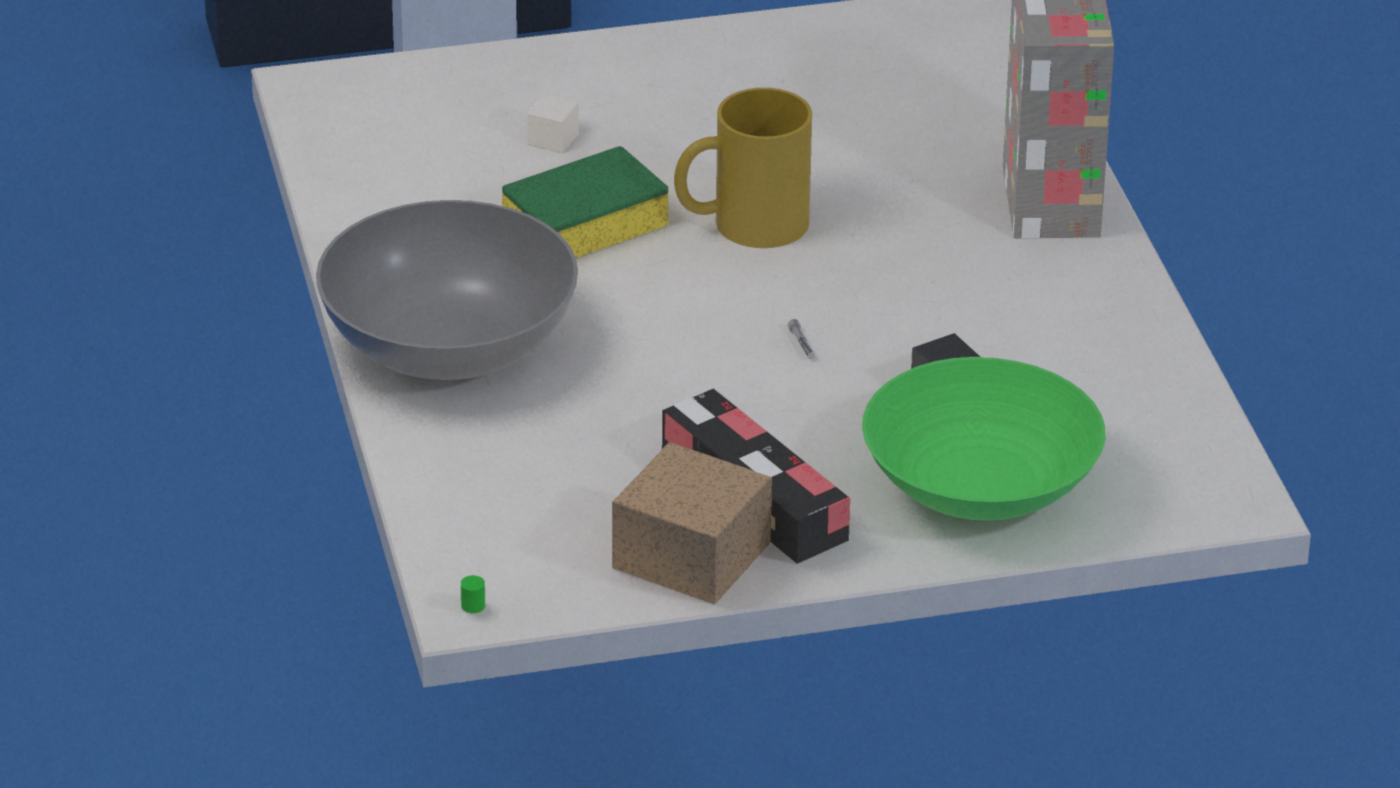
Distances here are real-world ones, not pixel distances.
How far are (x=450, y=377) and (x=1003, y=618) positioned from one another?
1054mm

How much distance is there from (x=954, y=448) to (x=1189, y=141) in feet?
5.483

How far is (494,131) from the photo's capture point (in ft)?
12.273

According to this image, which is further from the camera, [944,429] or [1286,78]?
[1286,78]

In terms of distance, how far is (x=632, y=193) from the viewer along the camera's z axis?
11.831ft

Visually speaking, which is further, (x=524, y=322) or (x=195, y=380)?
(x=195, y=380)

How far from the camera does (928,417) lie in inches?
134.10

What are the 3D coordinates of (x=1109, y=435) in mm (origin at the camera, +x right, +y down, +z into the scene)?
(295, 30, 3422)

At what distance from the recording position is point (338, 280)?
3503mm

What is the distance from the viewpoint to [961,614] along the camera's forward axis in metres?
4.361

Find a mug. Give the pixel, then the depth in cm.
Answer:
(757, 168), 357.0 cm

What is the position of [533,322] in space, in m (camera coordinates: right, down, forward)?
(-0.123, -0.053, 3.506)

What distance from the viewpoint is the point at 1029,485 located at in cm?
336.7

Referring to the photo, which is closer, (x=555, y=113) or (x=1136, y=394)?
(x=1136, y=394)

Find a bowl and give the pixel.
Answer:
(983, 436)

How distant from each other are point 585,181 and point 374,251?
0.185m

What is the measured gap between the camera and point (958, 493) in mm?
3358

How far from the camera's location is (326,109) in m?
3.765

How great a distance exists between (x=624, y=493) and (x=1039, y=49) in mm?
515
